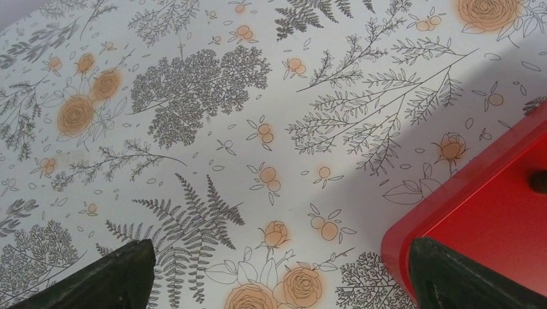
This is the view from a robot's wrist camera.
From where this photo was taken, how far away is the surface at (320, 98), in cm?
Somewhere near 22.1 centimeters.
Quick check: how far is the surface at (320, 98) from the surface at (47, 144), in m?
They're about 0.257 meters apart.
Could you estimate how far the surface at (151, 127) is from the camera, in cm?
Roughly 24.4 centimeters.
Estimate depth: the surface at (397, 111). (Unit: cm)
Roughly 20.7 centimeters from the viewpoint.
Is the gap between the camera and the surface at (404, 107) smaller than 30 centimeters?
yep
